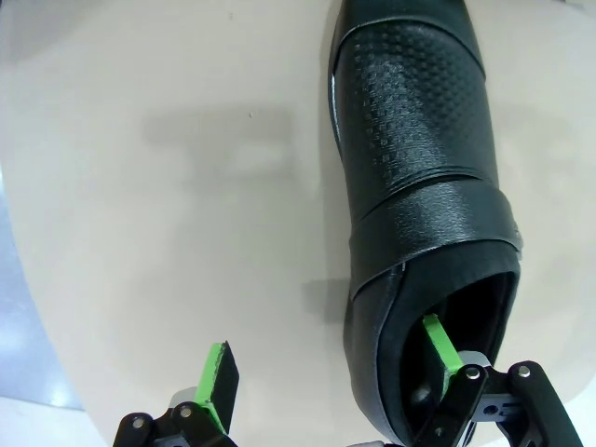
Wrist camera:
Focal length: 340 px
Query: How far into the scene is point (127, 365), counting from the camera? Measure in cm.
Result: 20.5cm
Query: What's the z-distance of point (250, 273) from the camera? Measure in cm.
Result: 19.4cm
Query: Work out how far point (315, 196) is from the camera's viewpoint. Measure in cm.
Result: 18.3cm
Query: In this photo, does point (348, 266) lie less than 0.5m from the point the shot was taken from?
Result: yes
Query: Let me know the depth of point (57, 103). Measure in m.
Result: 0.143m
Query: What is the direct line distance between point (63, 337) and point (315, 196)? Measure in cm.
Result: 20.2cm
